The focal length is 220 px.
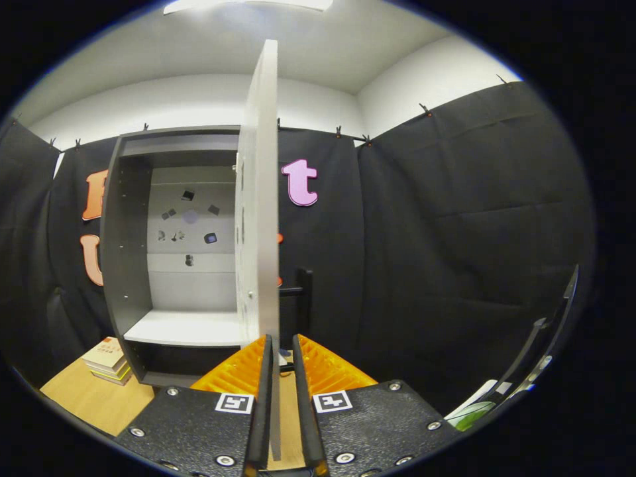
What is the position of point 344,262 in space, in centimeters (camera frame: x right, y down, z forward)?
(14.7, 14.7, 115.8)

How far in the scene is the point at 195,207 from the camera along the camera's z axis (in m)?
0.692

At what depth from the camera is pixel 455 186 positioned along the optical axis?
2.715 feet

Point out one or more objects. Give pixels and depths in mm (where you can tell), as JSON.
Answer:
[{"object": "white shelf", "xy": [184, 328], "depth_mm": 473}, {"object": "grey shoe cabinet", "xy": [128, 252], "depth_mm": 455}, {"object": "black stand", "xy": [548, 344]}, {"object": "wooden table", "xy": [97, 397]}, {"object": "black handle", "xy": [304, 292]}]

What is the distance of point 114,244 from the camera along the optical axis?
372 millimetres

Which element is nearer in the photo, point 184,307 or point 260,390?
point 260,390

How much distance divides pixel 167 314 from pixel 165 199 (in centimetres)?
47.9

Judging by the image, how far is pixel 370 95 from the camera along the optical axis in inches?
66.36

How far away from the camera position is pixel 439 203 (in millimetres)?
911

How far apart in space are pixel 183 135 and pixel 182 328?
612 mm

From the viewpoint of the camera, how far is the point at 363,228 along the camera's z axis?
1223mm

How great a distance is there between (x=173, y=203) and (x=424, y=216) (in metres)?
1.102

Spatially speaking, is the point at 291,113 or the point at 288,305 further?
the point at 291,113

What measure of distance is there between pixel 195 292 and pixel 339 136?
1.259m

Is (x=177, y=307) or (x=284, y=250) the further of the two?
(x=284, y=250)

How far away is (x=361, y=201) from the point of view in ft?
4.018

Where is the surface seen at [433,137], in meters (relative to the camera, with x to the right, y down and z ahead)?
(0.617, -0.587, 0.882)

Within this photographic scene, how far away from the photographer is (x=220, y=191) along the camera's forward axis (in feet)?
2.391
